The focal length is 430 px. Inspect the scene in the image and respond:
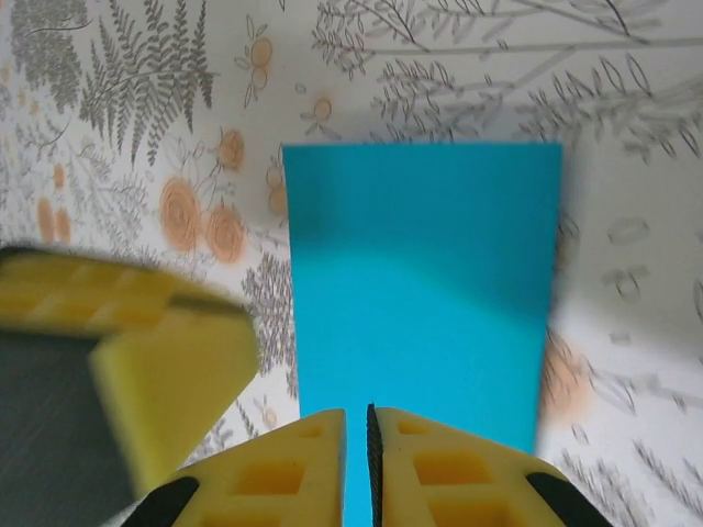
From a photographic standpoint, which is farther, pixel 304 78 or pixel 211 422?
pixel 304 78

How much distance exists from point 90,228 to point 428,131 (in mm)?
276

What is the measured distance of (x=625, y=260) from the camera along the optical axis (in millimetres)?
106

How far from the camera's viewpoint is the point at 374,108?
146 millimetres

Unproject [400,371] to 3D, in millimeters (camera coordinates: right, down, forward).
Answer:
(15, 37, 145)

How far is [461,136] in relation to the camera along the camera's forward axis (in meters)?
0.13

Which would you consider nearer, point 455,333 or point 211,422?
point 211,422

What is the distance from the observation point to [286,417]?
196 millimetres

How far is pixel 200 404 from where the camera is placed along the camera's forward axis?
96 mm

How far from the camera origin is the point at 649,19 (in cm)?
9.7

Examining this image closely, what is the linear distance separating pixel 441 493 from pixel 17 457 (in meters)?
0.08

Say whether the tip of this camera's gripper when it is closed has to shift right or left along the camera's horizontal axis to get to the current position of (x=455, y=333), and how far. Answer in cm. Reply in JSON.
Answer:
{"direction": "right", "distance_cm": 3.0}

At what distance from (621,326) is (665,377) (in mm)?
15

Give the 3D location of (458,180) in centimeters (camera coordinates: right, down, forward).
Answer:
(3.0, -2.4, 12.4)

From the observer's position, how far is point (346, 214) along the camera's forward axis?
15.2 centimetres

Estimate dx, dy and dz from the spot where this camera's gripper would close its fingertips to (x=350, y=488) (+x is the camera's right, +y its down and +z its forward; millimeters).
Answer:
(-3, 45, 60)

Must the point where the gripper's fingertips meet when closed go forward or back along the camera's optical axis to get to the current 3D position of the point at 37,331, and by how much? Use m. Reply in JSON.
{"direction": "back", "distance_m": 0.017}

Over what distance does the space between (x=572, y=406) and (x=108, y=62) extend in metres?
0.30

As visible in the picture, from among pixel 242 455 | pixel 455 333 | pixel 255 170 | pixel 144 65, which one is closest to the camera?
pixel 242 455

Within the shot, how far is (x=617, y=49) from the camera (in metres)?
0.10

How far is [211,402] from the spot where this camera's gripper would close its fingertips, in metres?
0.04

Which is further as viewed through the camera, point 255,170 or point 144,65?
point 144,65

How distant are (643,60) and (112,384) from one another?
5.28 inches

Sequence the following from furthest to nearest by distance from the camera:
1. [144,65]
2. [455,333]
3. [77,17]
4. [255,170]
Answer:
[77,17]
[144,65]
[255,170]
[455,333]

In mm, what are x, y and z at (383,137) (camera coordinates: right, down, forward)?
(10, -42, 145)

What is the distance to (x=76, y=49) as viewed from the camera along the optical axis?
0.931ft

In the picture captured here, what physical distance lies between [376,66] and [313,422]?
0.12m
